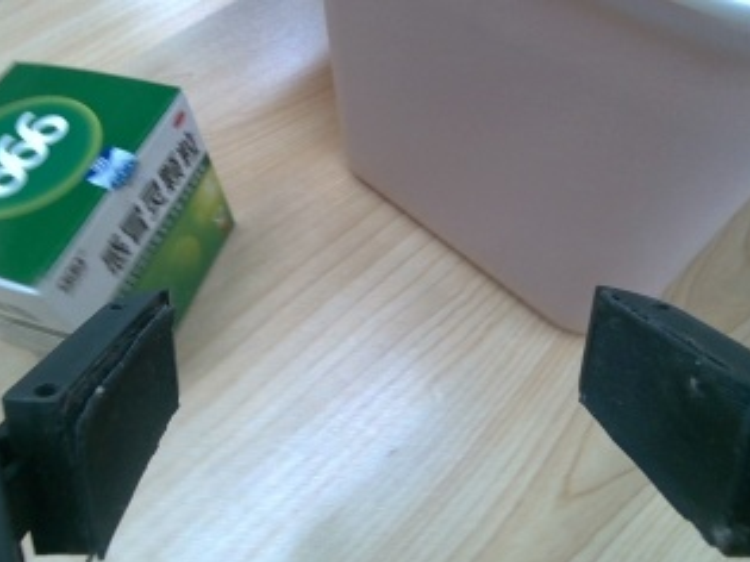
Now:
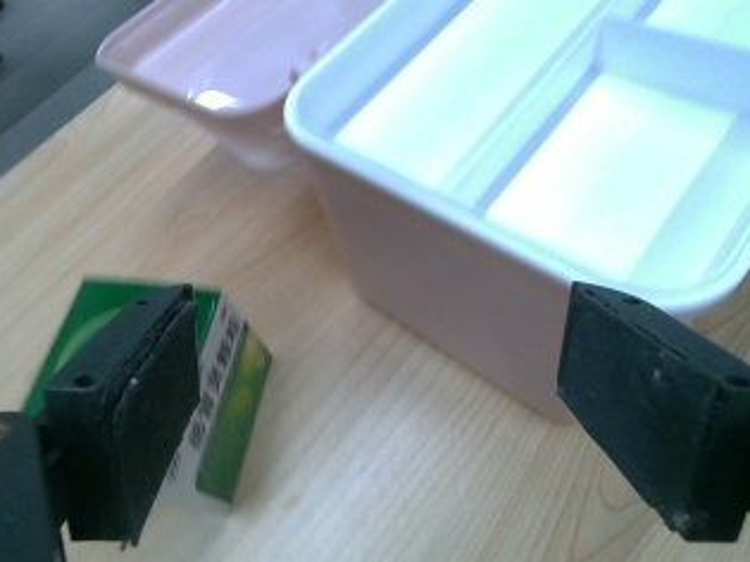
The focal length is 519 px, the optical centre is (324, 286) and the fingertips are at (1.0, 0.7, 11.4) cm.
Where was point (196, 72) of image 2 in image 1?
out of view
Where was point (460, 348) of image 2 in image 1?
[463, 240]
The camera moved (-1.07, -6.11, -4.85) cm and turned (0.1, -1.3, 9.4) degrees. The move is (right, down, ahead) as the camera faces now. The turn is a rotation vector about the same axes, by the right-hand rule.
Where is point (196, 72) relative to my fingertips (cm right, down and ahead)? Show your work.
In image 1: out of view, so can't triangulate
Estimated depth: about 29.5 cm
Right of the camera = (x - centre x) * depth / focal length = (196 - 324) * 29.5 / 519 = -7.3 cm
Down from the camera = (y - centre y) * depth / focal length = (72 - 286) * 29.5 / 519 = -12.2 cm
From the fingertips = (right, down, depth) - fingertips = (-7.3, -12.2, 29.5) - (1.0, 0.7, 11.4) = (-8.3, -12.9, 18.1) cm
Between the fingers? no
